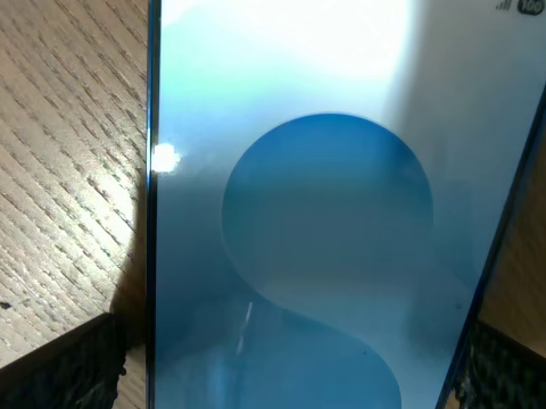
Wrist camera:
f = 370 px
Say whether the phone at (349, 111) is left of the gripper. No.
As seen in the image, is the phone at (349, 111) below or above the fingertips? Above.
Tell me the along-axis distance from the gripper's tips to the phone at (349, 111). About 0.3 in.
